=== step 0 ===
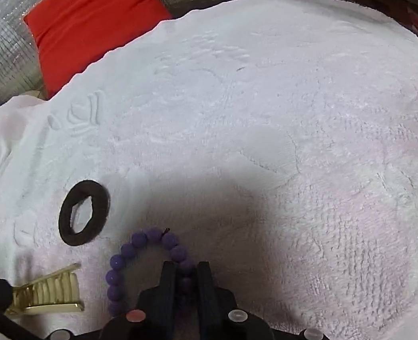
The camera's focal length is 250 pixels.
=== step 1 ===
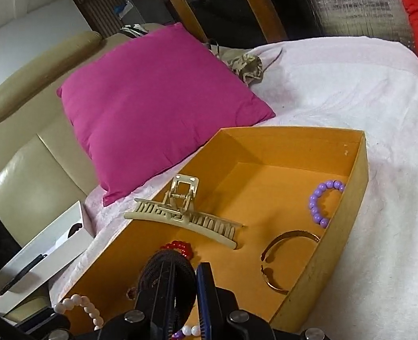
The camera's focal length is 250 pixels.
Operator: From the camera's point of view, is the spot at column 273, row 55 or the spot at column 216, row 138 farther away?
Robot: the spot at column 273, row 55
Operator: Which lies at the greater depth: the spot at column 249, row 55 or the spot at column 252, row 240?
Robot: the spot at column 249, row 55
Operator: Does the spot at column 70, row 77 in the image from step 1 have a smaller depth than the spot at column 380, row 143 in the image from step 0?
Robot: nope
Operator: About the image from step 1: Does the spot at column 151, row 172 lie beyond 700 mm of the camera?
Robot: nope
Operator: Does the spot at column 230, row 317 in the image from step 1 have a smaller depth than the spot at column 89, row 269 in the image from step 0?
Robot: yep
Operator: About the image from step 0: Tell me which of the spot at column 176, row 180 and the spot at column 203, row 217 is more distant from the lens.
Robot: the spot at column 176, row 180
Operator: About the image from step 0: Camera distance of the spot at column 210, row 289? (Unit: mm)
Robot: 89 mm
